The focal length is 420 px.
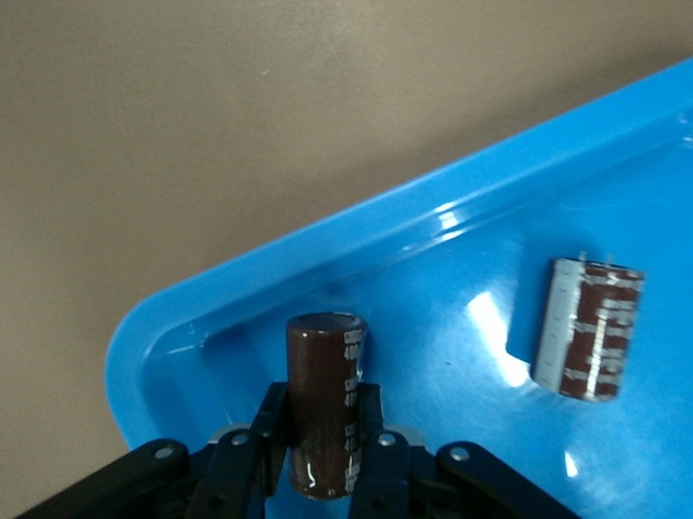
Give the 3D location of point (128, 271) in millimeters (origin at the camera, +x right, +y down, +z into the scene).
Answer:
(-93, 3, 176)

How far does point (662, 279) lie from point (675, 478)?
83 millimetres

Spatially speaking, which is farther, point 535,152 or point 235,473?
point 535,152

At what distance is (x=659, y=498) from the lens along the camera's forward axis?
17.1 centimetres

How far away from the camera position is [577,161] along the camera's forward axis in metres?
0.135

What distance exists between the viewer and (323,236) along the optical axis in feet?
0.445

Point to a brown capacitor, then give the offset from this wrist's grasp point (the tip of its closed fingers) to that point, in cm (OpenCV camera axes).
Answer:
(323,402), offset (0.1, -1.5, -2.3)

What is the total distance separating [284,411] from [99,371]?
0.306 feet

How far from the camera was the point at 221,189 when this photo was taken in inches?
6.66

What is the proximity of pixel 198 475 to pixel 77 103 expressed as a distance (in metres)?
0.152

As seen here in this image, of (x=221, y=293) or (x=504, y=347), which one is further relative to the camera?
(x=504, y=347)

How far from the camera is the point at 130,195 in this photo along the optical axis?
6.76 inches

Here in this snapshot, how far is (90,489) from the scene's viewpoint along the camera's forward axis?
96 mm

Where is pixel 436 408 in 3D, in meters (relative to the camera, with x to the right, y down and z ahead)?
(0.036, 0.059, 0.172)

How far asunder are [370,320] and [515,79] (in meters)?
0.108

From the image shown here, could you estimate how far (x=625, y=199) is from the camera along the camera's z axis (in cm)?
15.7

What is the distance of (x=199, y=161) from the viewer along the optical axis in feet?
0.553

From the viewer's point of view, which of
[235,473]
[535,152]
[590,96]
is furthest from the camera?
[590,96]
